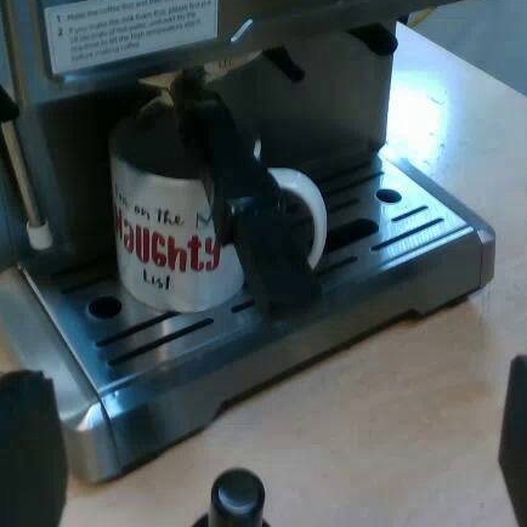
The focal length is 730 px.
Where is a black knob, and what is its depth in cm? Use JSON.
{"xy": [237, 498], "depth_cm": 32.9}
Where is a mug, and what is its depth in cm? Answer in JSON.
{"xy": [168, 236], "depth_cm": 38.6}
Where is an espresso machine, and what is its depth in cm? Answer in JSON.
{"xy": [130, 17], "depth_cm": 26.6}
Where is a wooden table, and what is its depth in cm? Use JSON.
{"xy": [435, 344], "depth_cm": 50.1}
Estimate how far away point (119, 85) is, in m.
0.282
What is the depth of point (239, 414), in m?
0.444
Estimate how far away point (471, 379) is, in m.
0.480
